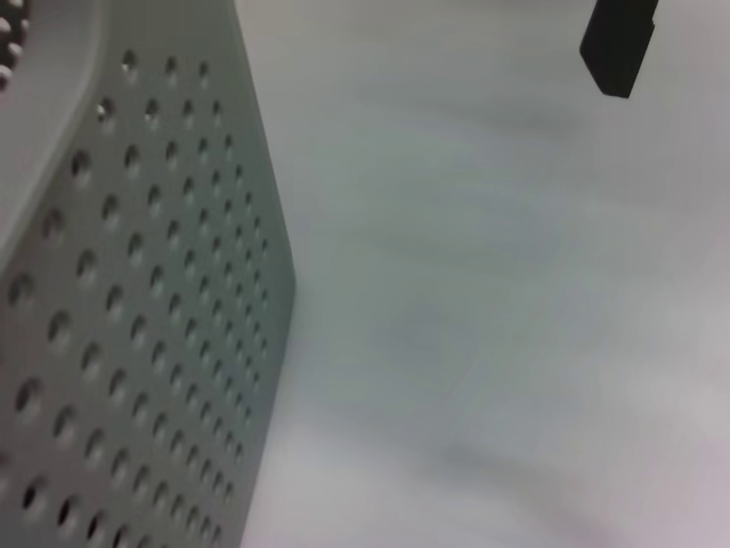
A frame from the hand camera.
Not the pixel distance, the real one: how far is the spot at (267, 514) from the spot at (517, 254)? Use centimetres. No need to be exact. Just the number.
12
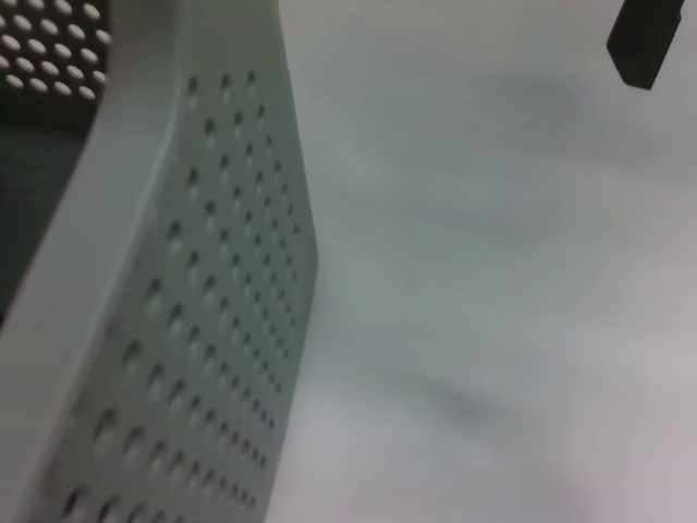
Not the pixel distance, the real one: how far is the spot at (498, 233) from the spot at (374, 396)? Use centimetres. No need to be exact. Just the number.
8
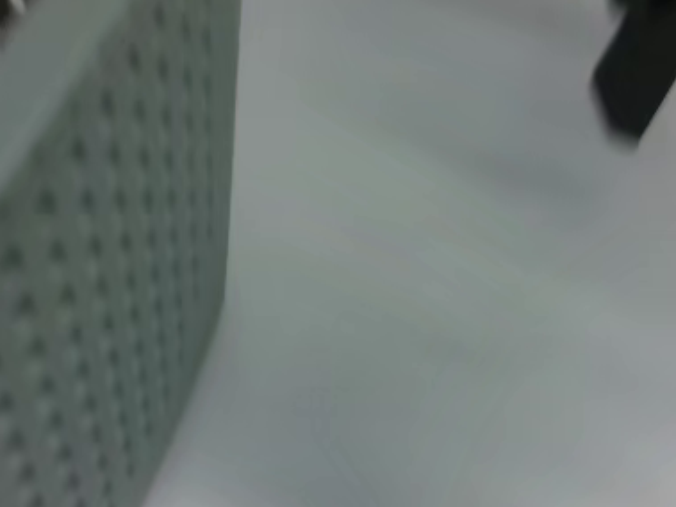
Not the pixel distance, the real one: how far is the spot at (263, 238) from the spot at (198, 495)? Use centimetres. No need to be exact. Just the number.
8
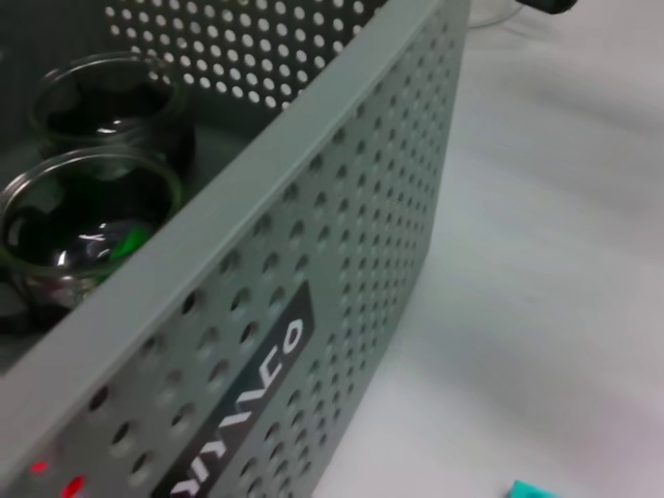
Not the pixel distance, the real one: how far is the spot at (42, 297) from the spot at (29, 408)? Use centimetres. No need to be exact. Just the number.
18
